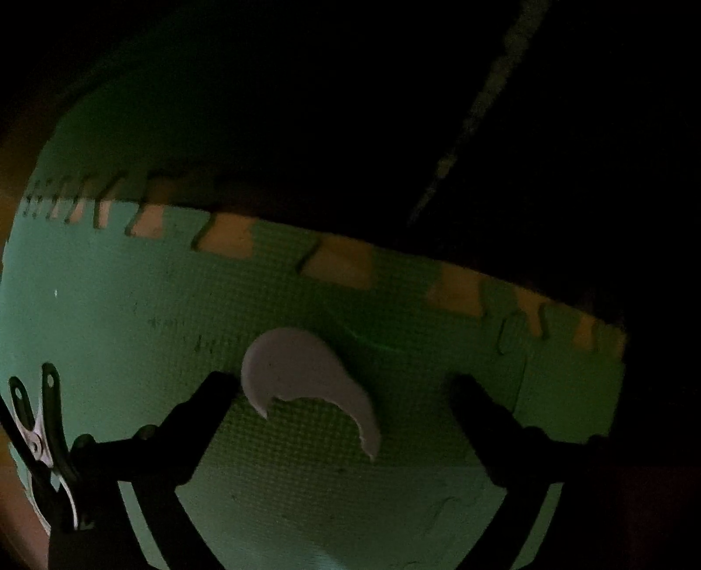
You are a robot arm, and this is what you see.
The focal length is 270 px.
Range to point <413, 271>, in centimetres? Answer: Depth: 9.3 centimetres.
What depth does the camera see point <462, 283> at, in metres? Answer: The depth is 0.093 metres.
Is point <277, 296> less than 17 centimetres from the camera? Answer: Yes
